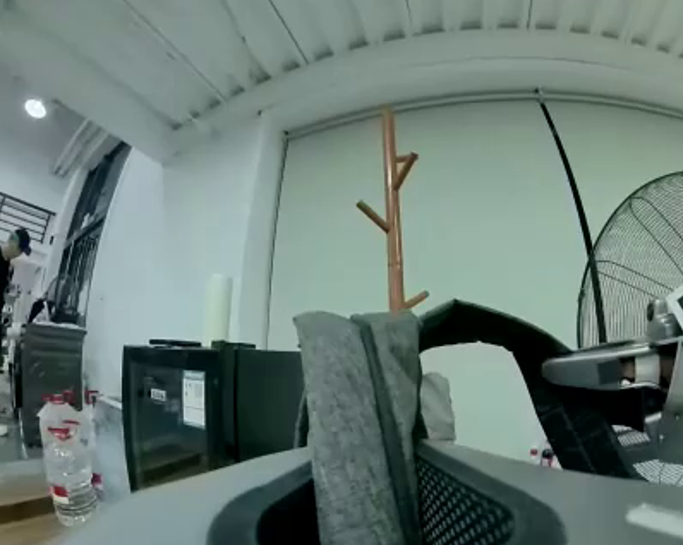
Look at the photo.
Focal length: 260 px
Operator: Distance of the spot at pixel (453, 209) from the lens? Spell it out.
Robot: One hundred twenty-four centimetres.
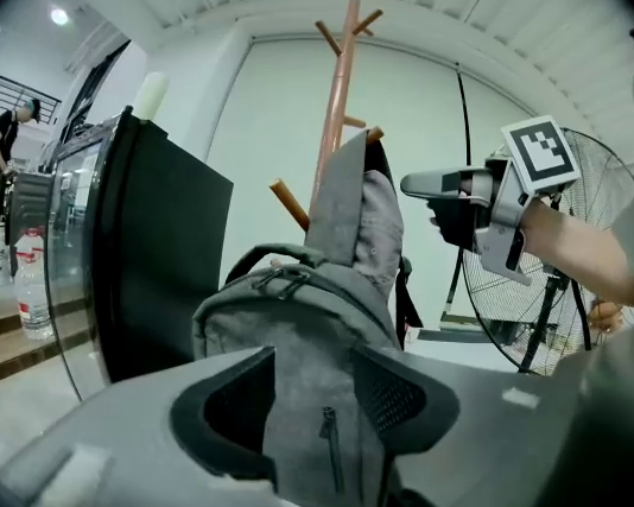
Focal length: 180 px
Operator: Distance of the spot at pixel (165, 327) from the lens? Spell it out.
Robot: Thirty centimetres.
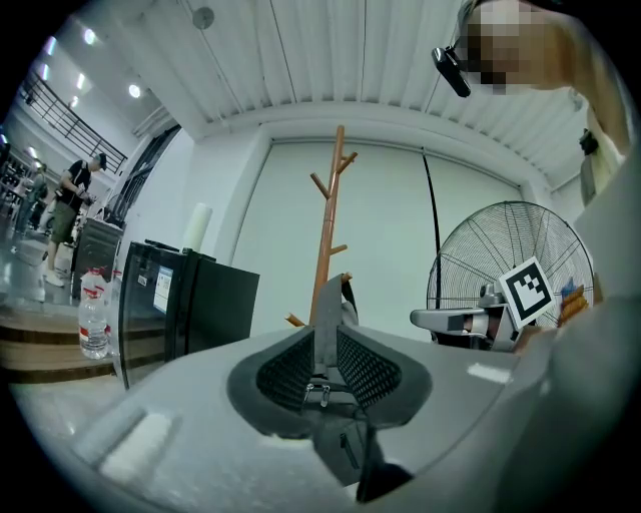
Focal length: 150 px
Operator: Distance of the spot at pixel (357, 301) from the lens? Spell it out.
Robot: One hundred four centimetres.
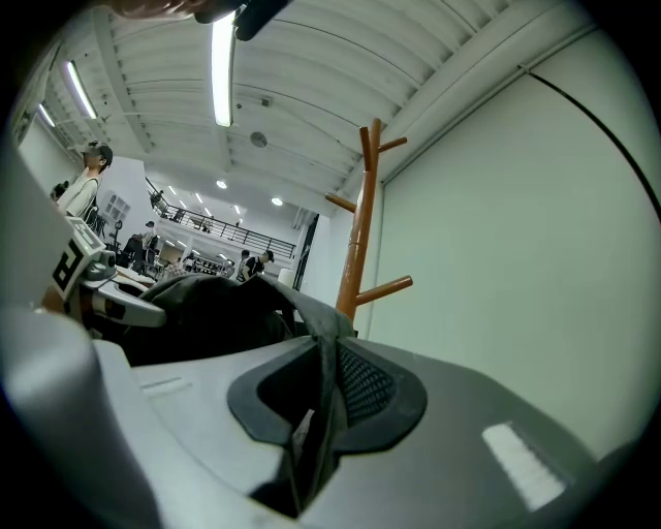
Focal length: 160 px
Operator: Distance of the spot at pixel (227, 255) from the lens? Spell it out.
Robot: Five hundred seventy-seven centimetres.
